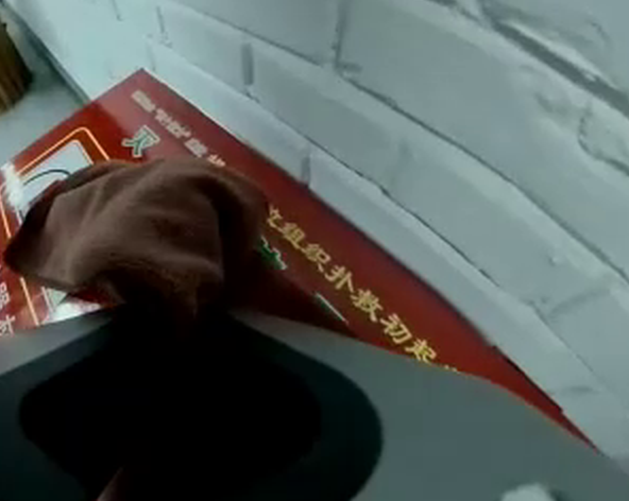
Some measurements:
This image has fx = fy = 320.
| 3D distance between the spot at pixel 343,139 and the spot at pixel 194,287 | 13 cm. |
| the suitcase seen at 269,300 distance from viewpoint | Not in frame. |
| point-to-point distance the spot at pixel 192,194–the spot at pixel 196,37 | 18 cm. |
